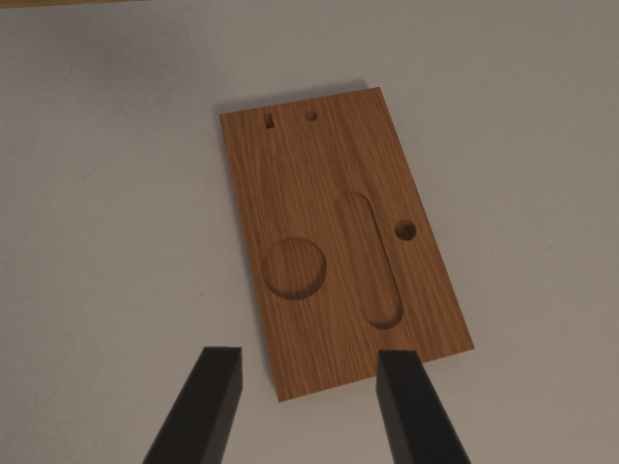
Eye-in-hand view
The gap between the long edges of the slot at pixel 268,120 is 0.6 cm.
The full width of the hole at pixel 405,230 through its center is 1.4 cm.
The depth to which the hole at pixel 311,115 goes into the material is 0.4 cm.
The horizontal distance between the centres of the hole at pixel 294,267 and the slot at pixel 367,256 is 4.5 cm.
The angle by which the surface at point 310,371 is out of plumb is 90°.
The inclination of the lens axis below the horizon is 71°.
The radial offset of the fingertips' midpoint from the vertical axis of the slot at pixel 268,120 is 15.8 cm.
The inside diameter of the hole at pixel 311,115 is 0.9 cm.
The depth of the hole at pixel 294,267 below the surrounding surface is 0.6 cm.
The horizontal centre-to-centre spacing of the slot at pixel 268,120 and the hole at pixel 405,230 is 11.7 cm.
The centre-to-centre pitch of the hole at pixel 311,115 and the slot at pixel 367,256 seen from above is 10.5 cm.
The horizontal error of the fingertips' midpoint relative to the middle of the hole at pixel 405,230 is 10.5 cm.
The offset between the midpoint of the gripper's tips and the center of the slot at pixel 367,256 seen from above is 7.6 cm.
